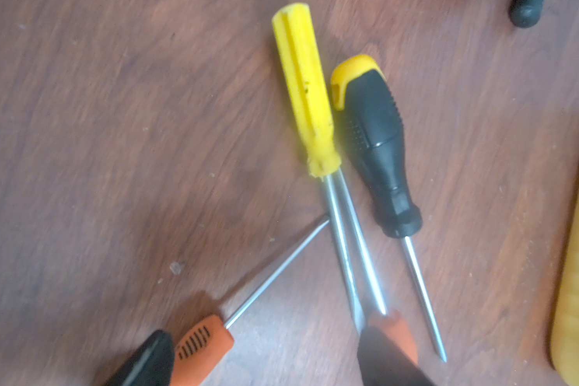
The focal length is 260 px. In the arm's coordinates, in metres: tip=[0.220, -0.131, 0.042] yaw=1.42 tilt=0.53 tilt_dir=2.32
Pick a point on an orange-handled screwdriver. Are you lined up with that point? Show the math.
Orange-handled screwdriver: at (208, 341)
Where the gripper would land: (245, 293)
Gap right in the image ≈ -0.020 m
Gap up in the image ≈ -0.010 m
Image right, in the arm's axes = (cos(yaw), sin(yaw)) = (cos(1.42), sin(1.42)) = (0.150, 0.989)
Image up, in the arm's axes = (-sin(yaw), cos(yaw)) = (-0.989, 0.150)
Move = gap right × image right + gap up × image up = -0.020 × (0.150, 0.989) + (-0.010) × (-0.989, 0.150) = (0.007, -0.021) m
Target = tip + move = (0.220, -0.131) + (0.007, -0.021) = (0.227, -0.152) m
Length of the move = √(0.007² + (-0.021)²) = 0.022 m
Lined up (within 0.02 m)? 0.022 ≥ 0.02, so no
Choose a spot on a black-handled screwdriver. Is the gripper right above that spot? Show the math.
Black-handled screwdriver: at (366, 116)
Where the gripper would land: (245, 293)
Gap right in the image ≈ 0.050 m
Gap up in the image ≈ 0.078 m
Image right, in the arm's axes = (cos(yaw), sin(yaw)) = (cos(1.42), sin(1.42)) = (0.150, 0.989)
Image up, in the arm's axes = (-sin(yaw), cos(yaw)) = (-0.989, 0.150)
Move = gap right × image right + gap up × image up = 0.050 × (0.150, 0.989) + 0.078 × (-0.989, 0.150) = (-0.070, 0.061) m
Target = tip + move = (0.220, -0.131) + (-0.070, 0.061) = (0.150, -0.070) m
Length of the move = √((-0.070)² + 0.061²) = 0.093 m
Lined up (within 0.02 m)? 0.093 ≥ 0.02, so no
